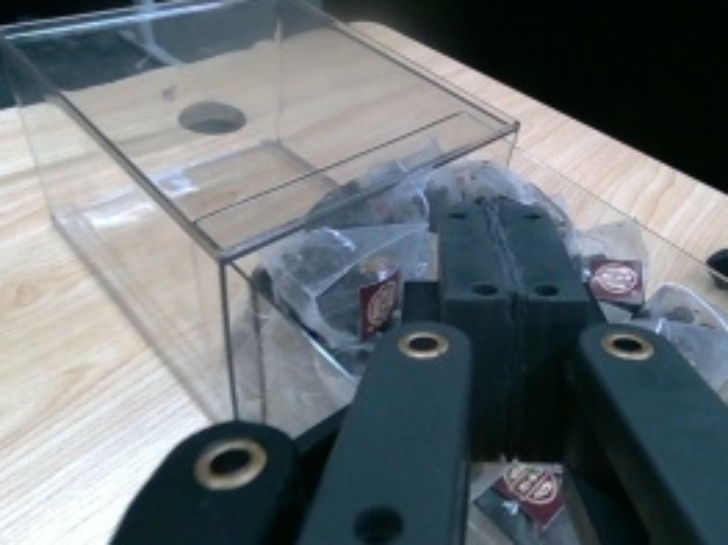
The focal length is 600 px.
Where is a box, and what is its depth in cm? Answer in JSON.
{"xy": [214, 106], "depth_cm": 37.4}
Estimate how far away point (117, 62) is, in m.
0.310
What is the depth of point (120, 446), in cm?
24.4
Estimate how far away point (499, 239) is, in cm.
10.6
